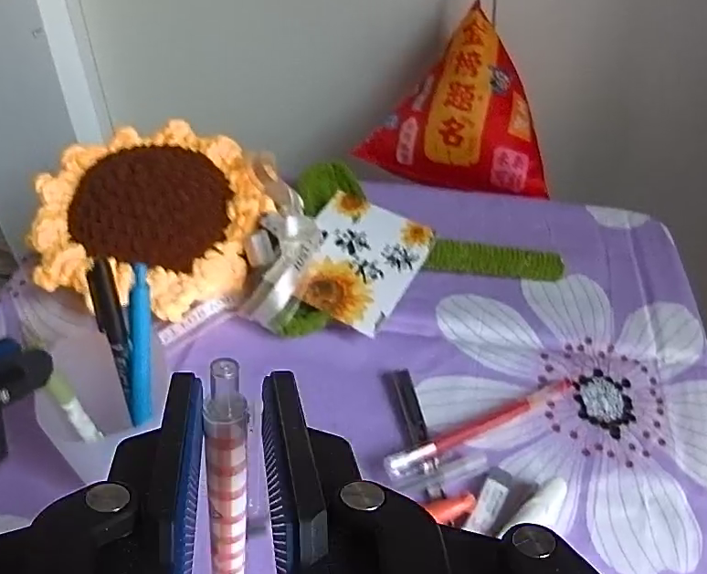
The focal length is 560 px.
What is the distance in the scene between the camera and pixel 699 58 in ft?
1.87

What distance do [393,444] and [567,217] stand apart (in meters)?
0.28

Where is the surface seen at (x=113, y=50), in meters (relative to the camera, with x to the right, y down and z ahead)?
(-0.311, -0.317, 0.654)

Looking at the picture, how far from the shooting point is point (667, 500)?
0.999ft

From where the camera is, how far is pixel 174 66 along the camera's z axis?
667 mm

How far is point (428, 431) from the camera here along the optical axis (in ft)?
1.13

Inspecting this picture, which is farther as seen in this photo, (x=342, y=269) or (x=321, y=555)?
(x=342, y=269)

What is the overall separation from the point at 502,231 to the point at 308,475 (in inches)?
16.48

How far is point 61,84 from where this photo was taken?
2.062 ft

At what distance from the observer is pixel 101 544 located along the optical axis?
70 mm

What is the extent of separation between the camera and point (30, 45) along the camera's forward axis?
58.5 cm

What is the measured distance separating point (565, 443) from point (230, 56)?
1.886 feet

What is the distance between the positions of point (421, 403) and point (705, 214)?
0.64 metres

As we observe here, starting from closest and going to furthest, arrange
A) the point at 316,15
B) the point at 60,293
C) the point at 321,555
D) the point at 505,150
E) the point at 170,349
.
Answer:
the point at 321,555
the point at 170,349
the point at 60,293
the point at 505,150
the point at 316,15

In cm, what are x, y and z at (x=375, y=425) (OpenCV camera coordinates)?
(1.6, 8.7, 34.8)

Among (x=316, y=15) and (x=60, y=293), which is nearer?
(x=60, y=293)

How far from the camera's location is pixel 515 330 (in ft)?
1.31

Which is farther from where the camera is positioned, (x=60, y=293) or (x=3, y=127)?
(x=3, y=127)

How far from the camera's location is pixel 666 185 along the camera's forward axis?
2.307 ft

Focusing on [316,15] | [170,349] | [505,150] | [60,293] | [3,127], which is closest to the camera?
[170,349]

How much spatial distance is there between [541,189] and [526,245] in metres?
0.09

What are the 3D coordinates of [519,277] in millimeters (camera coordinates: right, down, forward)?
(133, -6, 436)

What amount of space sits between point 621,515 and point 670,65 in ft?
1.78
